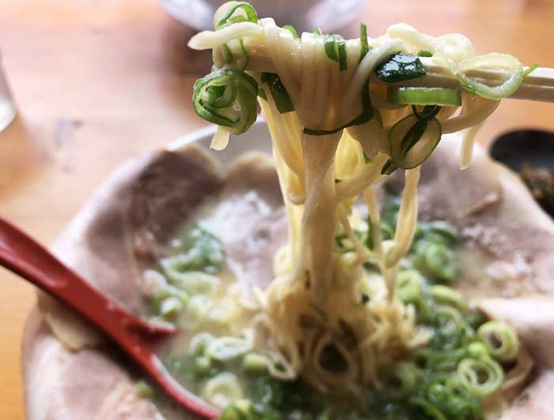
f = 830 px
For this image, determine the depth of the surface at (404,138). Answer in cm. Return JSON.

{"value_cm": 17.6}

The surface at (3,255) or the surface at (221,139), farther from camera? Return JSON.

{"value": "surface at (3,255)"}

The sliced green onion near (424,96) to the surface at (221,139), how far in cm? Return JSON.

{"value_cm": 4.6}

how far away is the surface at (384,74) from the camera in this shot
Answer in cm. Return JSON.

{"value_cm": 17.1}

The surface at (3,255) is how far from the surface at (404,138) in cm? Return JSON.

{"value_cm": 11.2}

What's the depth of the sliced green onion near (424,96) in this frame in cm? Return JSON.

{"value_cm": 16.9}

